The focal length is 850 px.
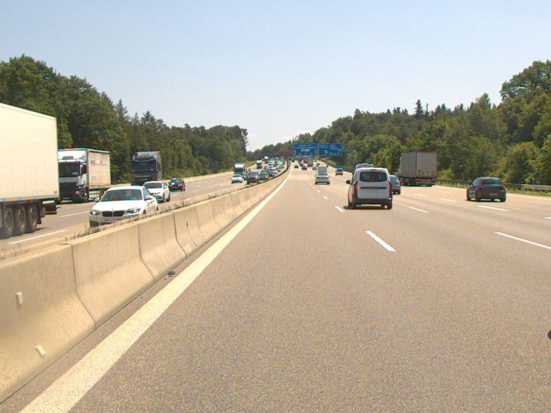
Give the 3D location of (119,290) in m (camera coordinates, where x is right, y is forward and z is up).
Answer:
(-1.77, 9.82, -0.91)

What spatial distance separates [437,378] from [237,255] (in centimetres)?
986

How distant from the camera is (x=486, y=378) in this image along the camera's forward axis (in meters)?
6.43

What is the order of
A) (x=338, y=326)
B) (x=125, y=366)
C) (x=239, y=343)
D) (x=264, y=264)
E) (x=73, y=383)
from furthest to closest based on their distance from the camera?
(x=264, y=264) > (x=338, y=326) > (x=239, y=343) > (x=125, y=366) > (x=73, y=383)

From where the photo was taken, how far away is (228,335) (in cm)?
818

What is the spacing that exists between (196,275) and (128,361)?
5.89 metres

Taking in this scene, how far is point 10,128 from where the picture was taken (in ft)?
88.8

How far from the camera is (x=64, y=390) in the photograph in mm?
6177

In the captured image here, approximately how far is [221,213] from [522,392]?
19.0 meters

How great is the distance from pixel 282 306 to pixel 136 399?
4.24 meters

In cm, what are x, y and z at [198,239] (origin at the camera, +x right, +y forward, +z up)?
(-159, 1776, -65)

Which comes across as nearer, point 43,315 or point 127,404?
point 127,404

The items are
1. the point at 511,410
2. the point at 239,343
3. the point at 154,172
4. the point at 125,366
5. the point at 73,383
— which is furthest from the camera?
the point at 154,172

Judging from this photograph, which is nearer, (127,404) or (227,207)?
(127,404)

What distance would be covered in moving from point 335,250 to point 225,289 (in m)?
6.22

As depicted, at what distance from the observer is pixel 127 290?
10.3 metres

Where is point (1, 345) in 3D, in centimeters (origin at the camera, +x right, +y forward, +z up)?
(-197, 629, -95)

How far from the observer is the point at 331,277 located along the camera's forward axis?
12.7 meters

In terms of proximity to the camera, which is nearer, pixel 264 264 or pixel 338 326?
pixel 338 326

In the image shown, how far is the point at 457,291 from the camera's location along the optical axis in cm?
1122

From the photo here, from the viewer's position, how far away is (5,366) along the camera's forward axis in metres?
5.99

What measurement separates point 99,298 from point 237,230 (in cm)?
1392

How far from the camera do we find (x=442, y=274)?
43.2 feet
